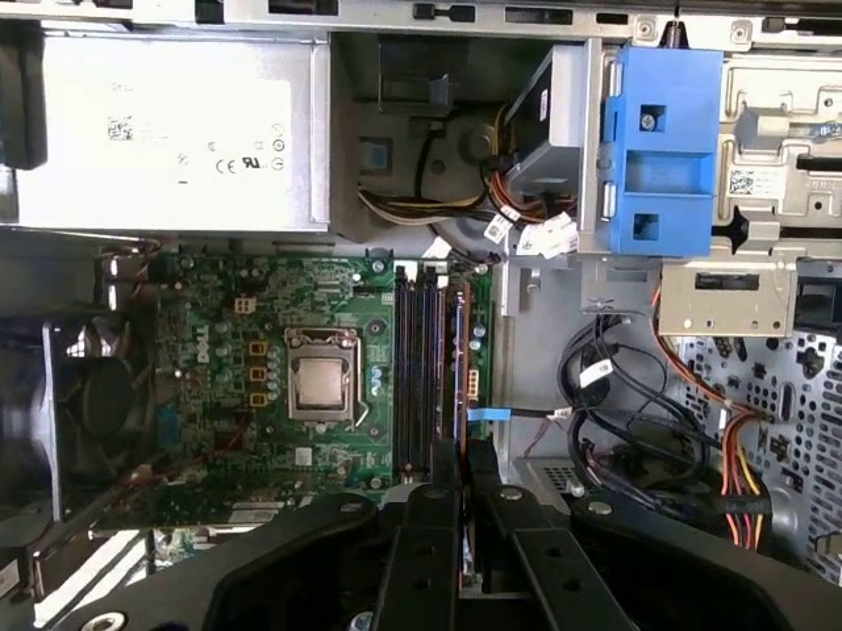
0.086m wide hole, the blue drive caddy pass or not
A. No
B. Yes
B.
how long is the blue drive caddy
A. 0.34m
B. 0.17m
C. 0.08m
C.
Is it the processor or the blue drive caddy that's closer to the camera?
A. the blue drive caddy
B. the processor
A.
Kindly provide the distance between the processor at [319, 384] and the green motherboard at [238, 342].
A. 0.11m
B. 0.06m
B.
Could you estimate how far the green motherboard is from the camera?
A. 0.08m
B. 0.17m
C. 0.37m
C.
